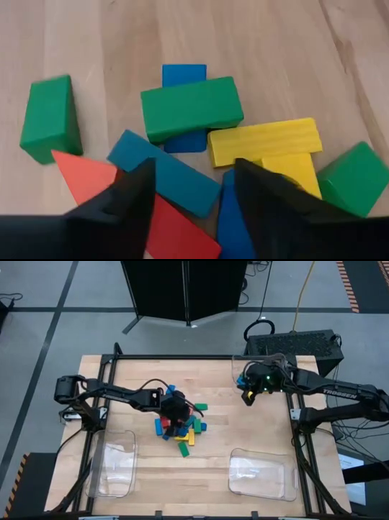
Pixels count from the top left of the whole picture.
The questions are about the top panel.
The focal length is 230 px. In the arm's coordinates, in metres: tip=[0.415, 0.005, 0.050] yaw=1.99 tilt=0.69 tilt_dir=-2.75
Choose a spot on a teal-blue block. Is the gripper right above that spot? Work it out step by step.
Teal-blue block: at (166, 175)
Going straight down, the gripper lands at: (190, 182)
Error right in the picture ≈ -0.015 m
Error up in the picture ≈ 0.004 m
Picture right, in the arm's axes = (cos(yaw), sin(yaw)) = (cos(1.99), sin(1.99)) = (-0.407, 0.913)
Picture up, in the arm's axes = (-sin(yaw), cos(yaw)) = (-0.913, -0.407)
Move = error right * picture right + error up * picture up = -0.015 * (-0.407, 0.913) + 0.004 * (-0.913, -0.407) = (0.002, -0.015) m
New position = tip + move = (0.415, 0.005) + (0.002, -0.015) = (0.417, -0.010) m
Length of the move = sqrt(0.002^2 + (-0.015)^2) = 0.015 m
Lined up (within 0.02 m)? 0.015 < 0.02, so yes
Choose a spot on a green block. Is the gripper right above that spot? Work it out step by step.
Green block: at (191, 108)
Going straight down, the gripper lands at: (190, 182)
Error right in the picture ≈ 0.001 m
Error up in the picture ≈ 0.041 m
Picture right, in the arm's axes = (cos(yaw), sin(yaw)) = (cos(1.99), sin(1.99)) = (-0.407, 0.913)
Picture up, in the arm's axes = (-sin(yaw), cos(yaw)) = (-0.913, -0.407)
Move = error right * picture right + error up * picture up = 0.001 * (-0.407, 0.913) + 0.041 * (-0.913, -0.407) = (-0.038, -0.016) m
New position = tip + move = (0.415, 0.005) + (-0.038, -0.016) = (0.377, -0.011) m
Length of the move = sqrt((-0.038)^2 + (-0.016)^2) = 0.041 m
Lined up (within 0.02 m)? 0.041 >= 0.02, so no
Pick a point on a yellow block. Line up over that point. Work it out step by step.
Yellow block: at (266, 140)
Going straight down, the gripper lands at: (190, 182)
Error right in the picture ≈ 0.049 m
Error up in the picture ≈ 0.025 m
Picture right, in the arm's axes = (cos(yaw), sin(yaw)) = (cos(1.99), sin(1.99)) = (-0.407, 0.913)
Picture up, in the arm's axes = (-sin(yaw), cos(yaw)) = (-0.913, -0.407)
Move = error right * picture right + error up * picture up = 0.049 * (-0.407, 0.913) + 0.025 * (-0.913, -0.407) = (-0.043, 0.035) m
New position = tip + move = (0.415, 0.005) + (-0.043, 0.035) = (0.372, 0.040) m
Length of the move = sqrt((-0.043)^2 + 0.035^2) = 0.055 m
Already lined up (within 0.02 m)? 0.055 >= 0.02, so no
